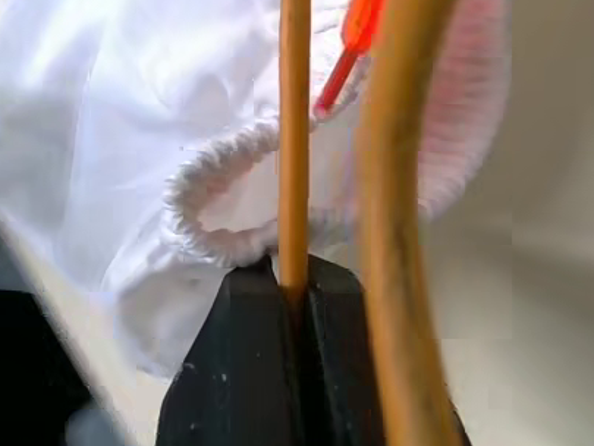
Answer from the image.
The direct distance between point column 283, row 305 and the waistband @ column 214, row 200 works out to 2.3 centimetres.
Along the camera's viewing axis, the waistband @ column 214, row 200 is 8.7 centimetres out.
Point column 301, row 182 has a depth from the camera of 7.8 centimetres.
The range from the camera to point column 308, row 295 is 7.4 centimetres.
The depth at point column 283, row 305 is 7.3 centimetres.
The distance between the camera and point column 172, row 192 comes out to 8.4 centimetres.
